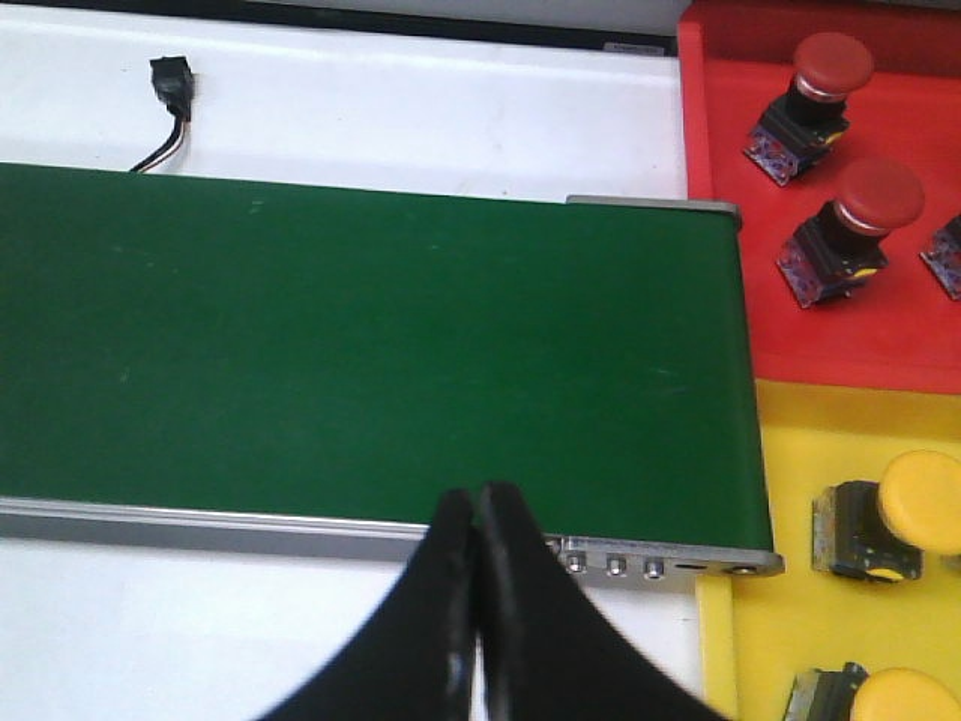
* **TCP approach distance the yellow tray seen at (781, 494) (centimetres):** 20.0
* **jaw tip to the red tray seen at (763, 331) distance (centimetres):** 30.4
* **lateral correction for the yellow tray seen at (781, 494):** right
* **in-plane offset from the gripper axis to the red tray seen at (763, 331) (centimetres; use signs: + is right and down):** [14.3, 5.7]
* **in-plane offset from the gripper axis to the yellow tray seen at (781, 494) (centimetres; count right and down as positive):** [13.6, 11.4]
